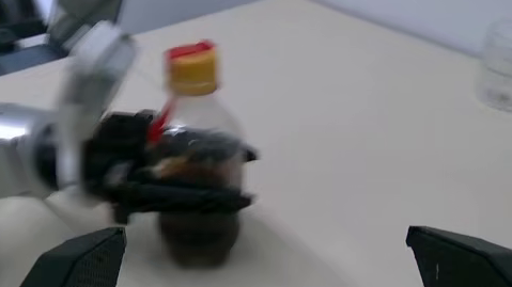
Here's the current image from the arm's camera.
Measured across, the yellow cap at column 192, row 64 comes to 3.0 centimetres.
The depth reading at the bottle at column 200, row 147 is 27.1 centimetres.
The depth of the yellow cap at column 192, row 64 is 25.5 centimetres.
